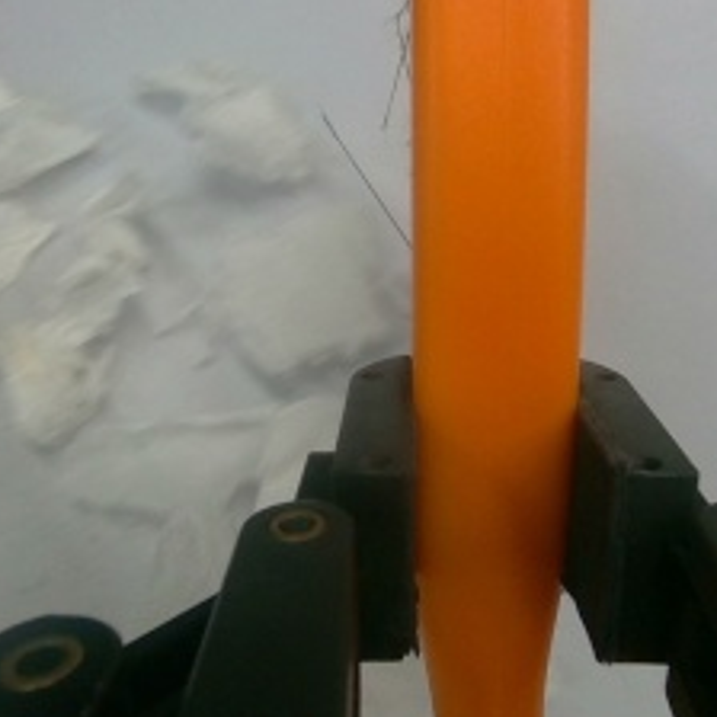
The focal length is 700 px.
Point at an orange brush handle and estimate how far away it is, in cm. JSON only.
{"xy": [500, 46], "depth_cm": 8.0}
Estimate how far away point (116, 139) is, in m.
0.232
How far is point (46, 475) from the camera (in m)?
0.184
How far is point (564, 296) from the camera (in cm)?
8.6
